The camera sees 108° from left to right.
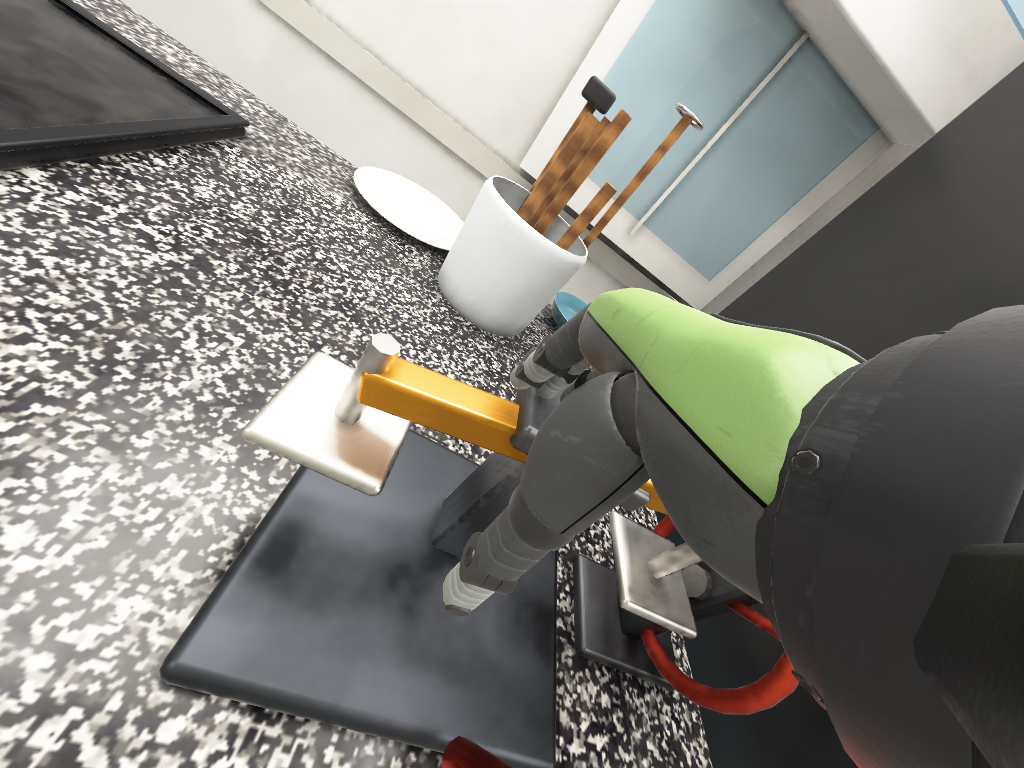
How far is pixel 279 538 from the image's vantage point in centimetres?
27.1

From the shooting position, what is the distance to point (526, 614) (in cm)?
34.5

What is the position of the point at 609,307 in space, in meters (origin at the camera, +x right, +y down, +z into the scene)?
(0.031, -0.024, 0.117)

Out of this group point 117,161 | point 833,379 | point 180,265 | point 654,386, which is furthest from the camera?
point 117,161

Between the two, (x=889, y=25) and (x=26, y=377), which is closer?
(x=26, y=377)

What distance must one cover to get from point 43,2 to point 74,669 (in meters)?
0.83

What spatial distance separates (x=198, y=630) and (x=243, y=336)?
0.870 ft

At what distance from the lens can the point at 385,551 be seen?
12.14 inches

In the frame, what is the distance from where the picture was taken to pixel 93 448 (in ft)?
0.84

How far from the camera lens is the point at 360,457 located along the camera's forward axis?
219 mm

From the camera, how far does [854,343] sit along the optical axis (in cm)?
56.5

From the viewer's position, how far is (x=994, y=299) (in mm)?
450

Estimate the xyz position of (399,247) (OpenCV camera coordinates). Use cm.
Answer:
(-20.2, -24.6, 66.8)

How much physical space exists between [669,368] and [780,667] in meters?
0.34

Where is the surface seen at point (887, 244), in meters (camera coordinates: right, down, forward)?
(0.608, -0.226, 0.601)

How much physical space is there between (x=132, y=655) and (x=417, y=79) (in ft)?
4.62

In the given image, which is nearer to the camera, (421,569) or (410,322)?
(421,569)

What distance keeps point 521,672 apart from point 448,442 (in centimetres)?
23.4

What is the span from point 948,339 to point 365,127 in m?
1.53

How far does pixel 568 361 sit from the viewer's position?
0.16 m

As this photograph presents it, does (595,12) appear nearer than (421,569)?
No

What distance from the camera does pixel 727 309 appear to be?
0.84 m

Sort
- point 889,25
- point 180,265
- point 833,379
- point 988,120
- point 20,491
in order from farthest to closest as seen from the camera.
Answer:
point 889,25, point 988,120, point 180,265, point 20,491, point 833,379
